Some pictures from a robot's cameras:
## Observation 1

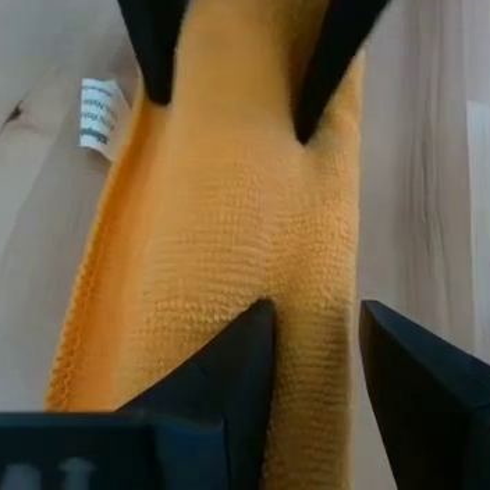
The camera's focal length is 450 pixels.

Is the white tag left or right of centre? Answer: left
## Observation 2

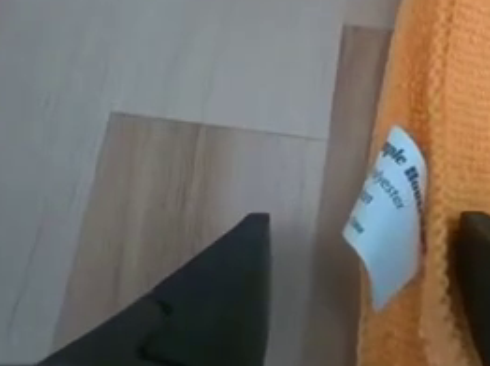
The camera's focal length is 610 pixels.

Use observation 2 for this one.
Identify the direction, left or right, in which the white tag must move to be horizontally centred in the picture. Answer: left
